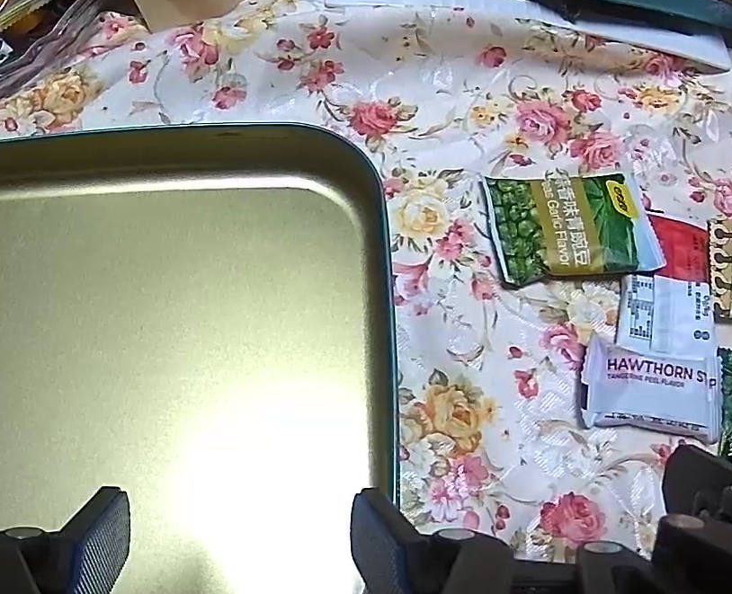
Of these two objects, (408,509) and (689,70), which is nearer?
(408,509)

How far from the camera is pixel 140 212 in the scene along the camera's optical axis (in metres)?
0.27

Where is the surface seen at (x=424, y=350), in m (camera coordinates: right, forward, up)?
(0.022, 0.250, -0.020)

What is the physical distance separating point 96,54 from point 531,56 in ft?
0.71

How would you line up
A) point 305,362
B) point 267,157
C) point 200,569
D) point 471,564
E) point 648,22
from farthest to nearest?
point 648,22
point 267,157
point 305,362
point 200,569
point 471,564

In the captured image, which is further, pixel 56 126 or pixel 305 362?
pixel 56 126

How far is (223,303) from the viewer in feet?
0.84

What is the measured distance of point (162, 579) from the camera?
21.1 cm

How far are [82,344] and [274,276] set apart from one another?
0.08 meters

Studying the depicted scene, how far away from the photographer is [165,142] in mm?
263

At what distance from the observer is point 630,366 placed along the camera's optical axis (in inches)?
9.53

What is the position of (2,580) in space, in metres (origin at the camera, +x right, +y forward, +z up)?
(-0.047, 0.073, -0.037)

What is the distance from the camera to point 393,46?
299mm

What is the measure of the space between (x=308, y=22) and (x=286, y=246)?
107 mm

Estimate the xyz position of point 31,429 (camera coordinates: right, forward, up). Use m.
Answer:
(-0.127, 0.230, -0.050)

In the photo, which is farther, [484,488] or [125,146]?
[125,146]

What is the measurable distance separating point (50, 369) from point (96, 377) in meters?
0.02

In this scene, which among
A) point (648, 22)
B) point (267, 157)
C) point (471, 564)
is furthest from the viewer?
point (648, 22)

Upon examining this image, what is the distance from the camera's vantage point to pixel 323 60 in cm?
29.7

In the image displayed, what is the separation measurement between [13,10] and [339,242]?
7.88 inches

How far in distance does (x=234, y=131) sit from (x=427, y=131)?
0.09m

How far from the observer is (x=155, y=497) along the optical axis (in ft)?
0.73

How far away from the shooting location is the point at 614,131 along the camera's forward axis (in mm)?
307
